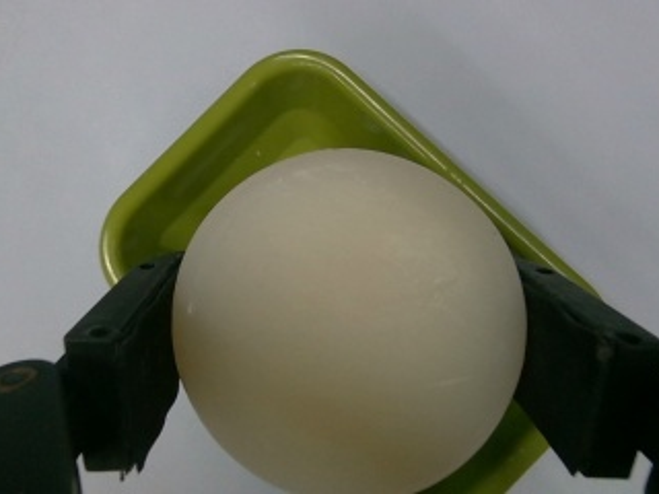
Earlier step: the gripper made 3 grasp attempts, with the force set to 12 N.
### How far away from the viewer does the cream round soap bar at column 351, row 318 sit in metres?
~0.073 meters

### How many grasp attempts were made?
The gripper made 3 grasp attempts.

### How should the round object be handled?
Hold it steadily with even, gentle pressure on both sides so it doesn't slip or get damaged.

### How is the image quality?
Dim, slightly soft and grainy

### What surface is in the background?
The background is a plain, pale grey-white surface.

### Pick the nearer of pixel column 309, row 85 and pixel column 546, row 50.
pixel column 309, row 85

